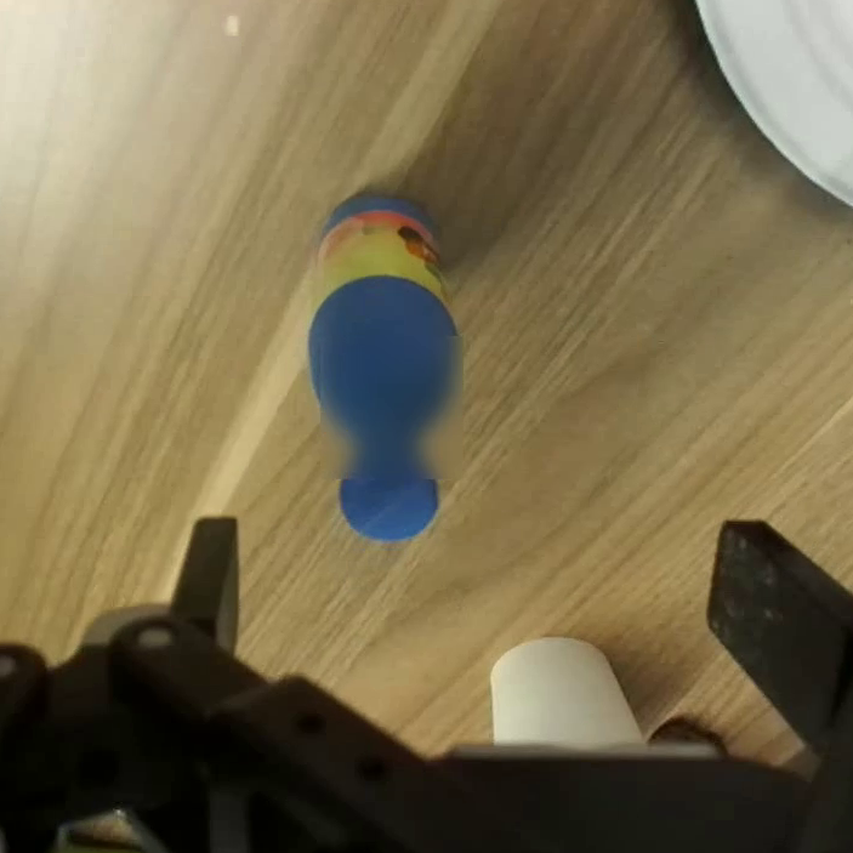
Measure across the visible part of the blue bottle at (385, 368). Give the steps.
True size ≈ 3.2 cm
Edge pixels: (307, 368), (460, 368)
Size in the image = 460 - 307 = 153 px
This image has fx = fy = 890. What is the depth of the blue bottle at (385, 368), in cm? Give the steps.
Distance = focal length * true size / size in the image = 890 * 3.2 / 153 = 18.6 cm
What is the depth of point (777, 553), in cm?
13.9
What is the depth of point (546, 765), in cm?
9.4
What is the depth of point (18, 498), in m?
0.30
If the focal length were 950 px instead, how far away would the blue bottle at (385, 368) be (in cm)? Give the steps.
Distance = focal length * true size / size in the image = 950 * 3.2 / 153 = 19.9 cm
